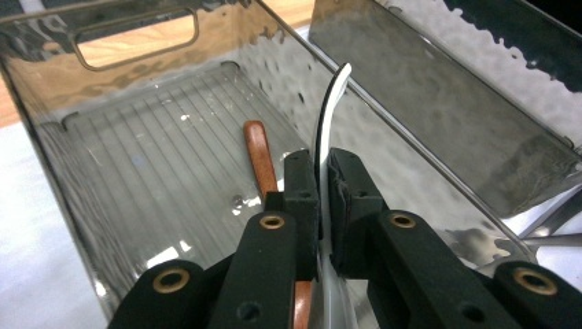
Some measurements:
Measured from the camera, point (24, 45) is 0.17 m away.
The depth of point (239, 82) is 0.26 m.
Point (339, 121) and point (128, 21) are 0.15 m apart.
In the real scene, point (24, 45) and point (357, 48) are separated by 0.24 m, point to point.
